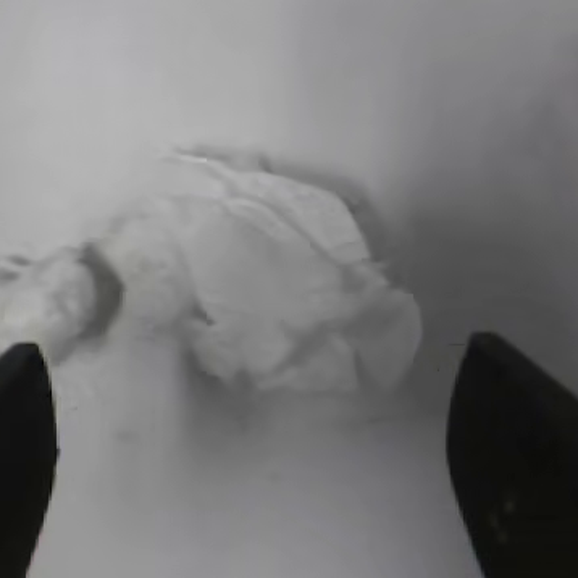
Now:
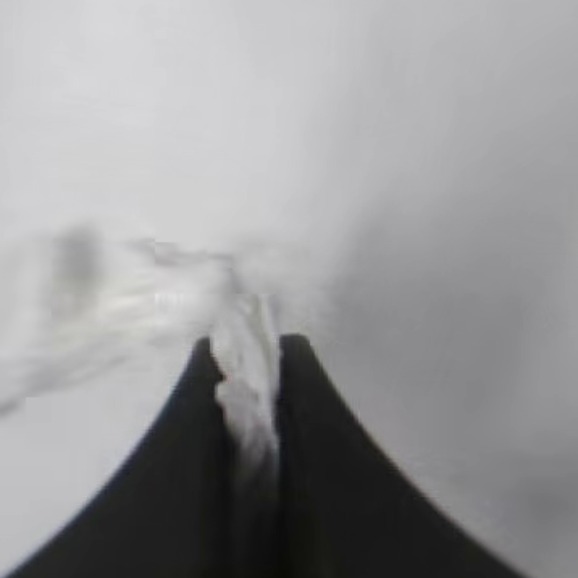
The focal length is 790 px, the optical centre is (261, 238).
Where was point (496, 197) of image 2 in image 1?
[373, 74]
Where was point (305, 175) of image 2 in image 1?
[145, 121]
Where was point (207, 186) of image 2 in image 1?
[38, 171]
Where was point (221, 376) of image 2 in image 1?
on the gripper
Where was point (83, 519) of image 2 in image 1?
on the gripper
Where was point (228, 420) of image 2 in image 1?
on the gripper
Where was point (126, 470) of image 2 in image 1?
on the gripper
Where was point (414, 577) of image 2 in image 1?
on the gripper
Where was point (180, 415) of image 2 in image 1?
on the gripper
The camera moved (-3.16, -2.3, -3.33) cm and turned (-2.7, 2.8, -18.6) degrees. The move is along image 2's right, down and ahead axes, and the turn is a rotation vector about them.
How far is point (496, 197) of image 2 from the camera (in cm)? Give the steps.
In image 1: (373, 74)
Lens distortion: small
Corrected for the turn = (373, 74) rotated by (2.7, -2.8, 18.6) degrees = (388, 75)
Disparity in y = 75 - 197 = -122 px
Pixels from centre = 75 - 238 = -163 px
Depth = (focal length * move down - pixels from centre * move ahead) / disparity = (790 * (-2.3) - (-163) * (-3.33)) / (-122) = (-1817 - 542.79) / (-122) = -2359.79 / (-122) = 19.3 cm
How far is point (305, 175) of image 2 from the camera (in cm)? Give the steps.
In image 1: (145, 121)
Lens distortion: small
Corrected for the turn = (145, 121) rotated by (2.7, -2.8, 18.6) degrees = (155, 45)
Disparity in x = 155 - 305 = -150 px
Pixels from centre = 155 - 261 = -106 px
Depth = (focal length * move right - pixels from centre * move ahead) / disparity = (790 * (-3.16) - (-106) * (-3.33)) / (-150) = (-2496.4 - 352.98) / (-150) = -2849.38 / (-150) = 19.0 cm
